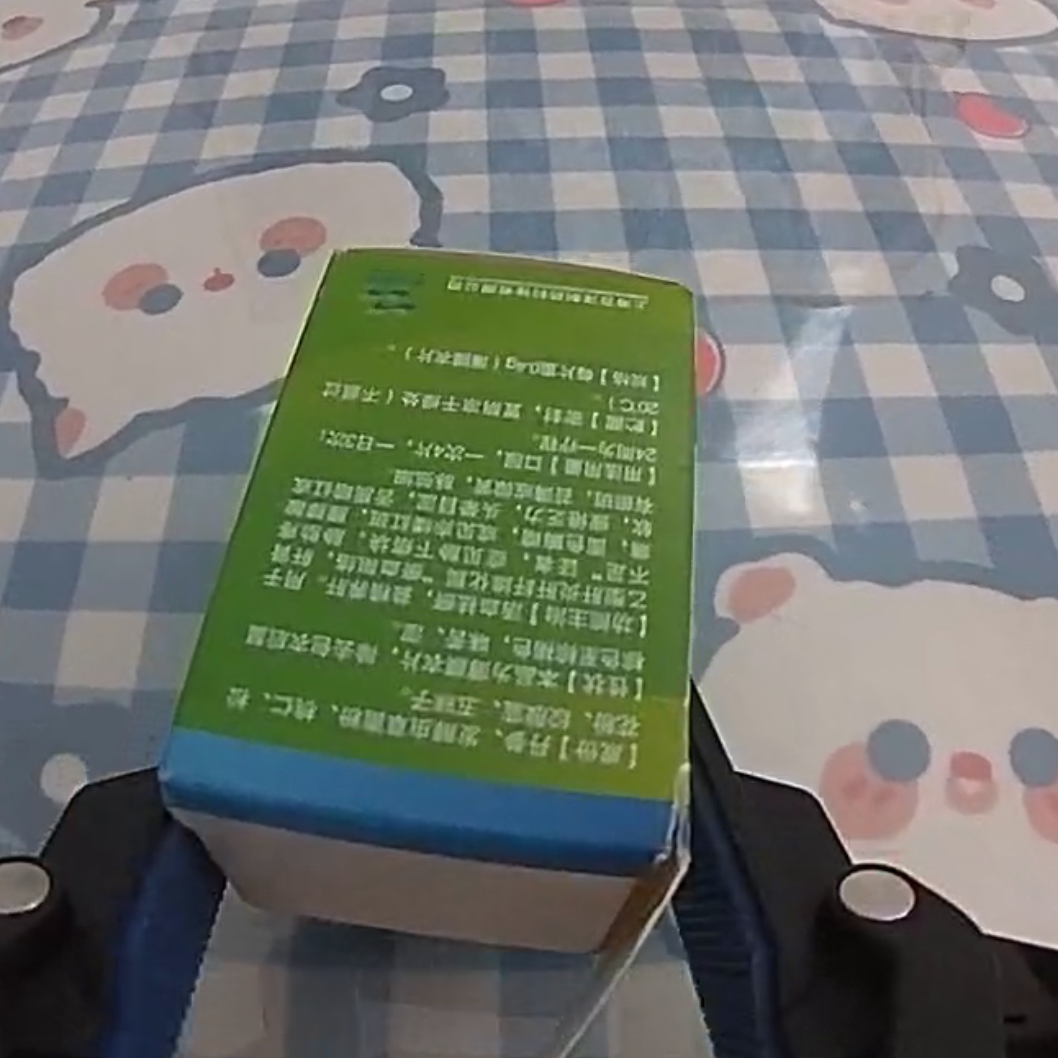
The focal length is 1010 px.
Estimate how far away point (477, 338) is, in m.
0.117
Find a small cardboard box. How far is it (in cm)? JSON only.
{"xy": [434, 687], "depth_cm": 9.0}
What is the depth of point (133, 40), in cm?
29.7
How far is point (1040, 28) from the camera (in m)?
0.283
